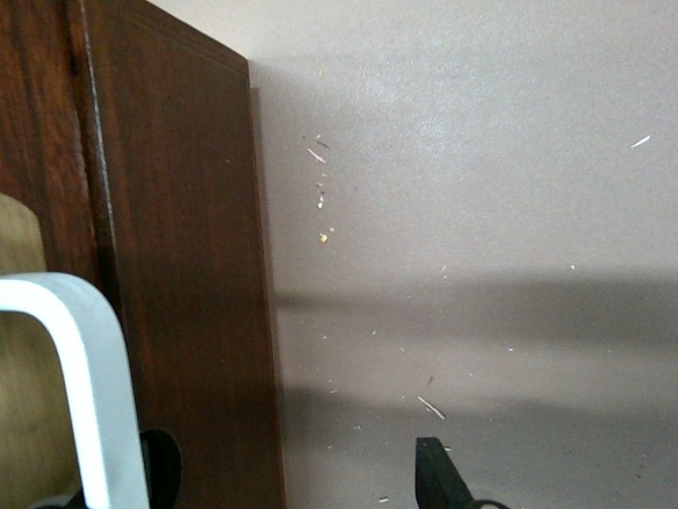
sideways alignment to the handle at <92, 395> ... left: 40mm
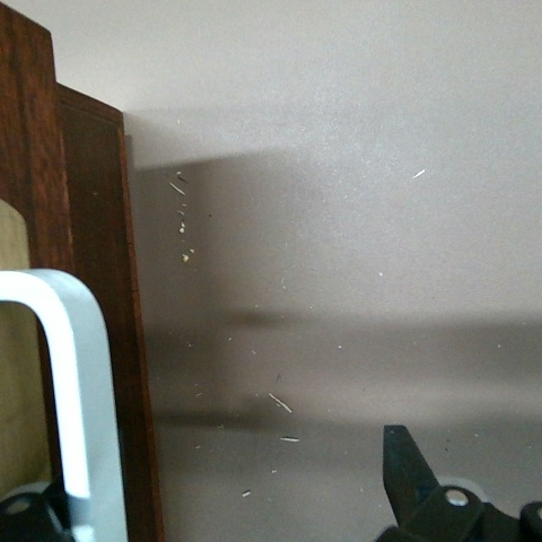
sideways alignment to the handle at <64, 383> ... left: 42mm
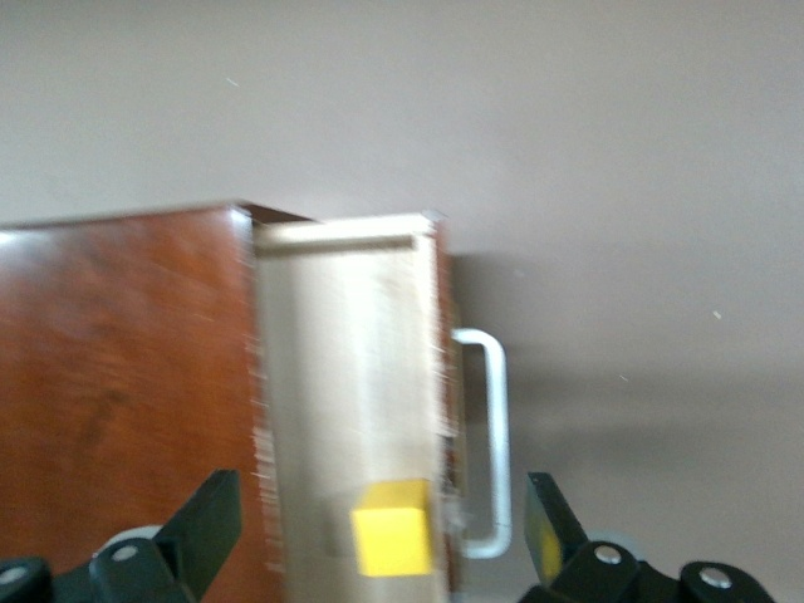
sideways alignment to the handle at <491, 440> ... right: 98mm
